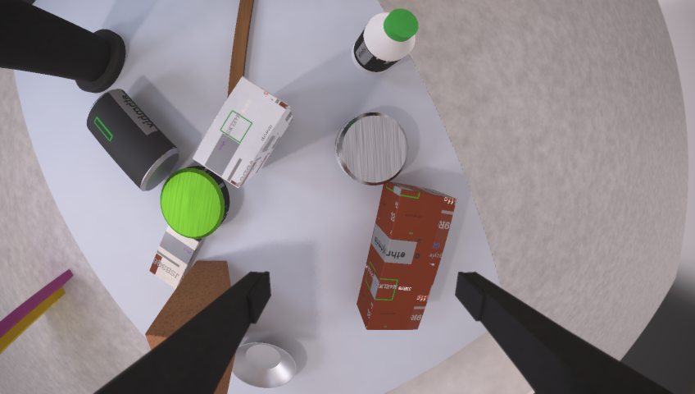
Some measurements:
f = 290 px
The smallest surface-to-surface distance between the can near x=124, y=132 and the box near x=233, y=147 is 0.062 metres.
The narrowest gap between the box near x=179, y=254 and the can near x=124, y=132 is 0.049 metres.
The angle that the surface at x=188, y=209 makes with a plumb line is 90°.
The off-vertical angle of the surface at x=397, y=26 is 90°.
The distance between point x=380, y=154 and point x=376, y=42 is 0.126 metres.
